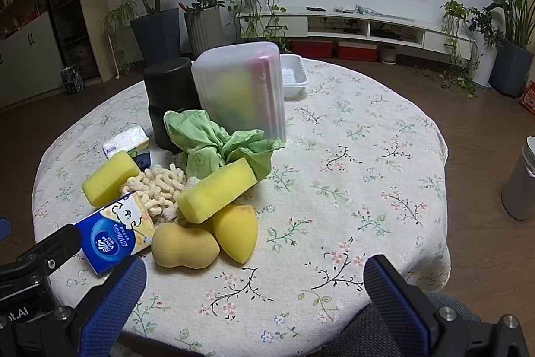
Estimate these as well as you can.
What's the z-distance of the yellow sponge at [199, 202] from the camera? A rough figure will do. 20 cm
Give me the width of the yellow sponge at [199, 202], please. A rough figure will do. 3 cm
Check the length of the yellow sponge at [199, 202]. A rough figure will do. 7 cm
What's farther from the viewpoint: the green cloth at [208, 148] or the black canister at [170, 85]? The black canister
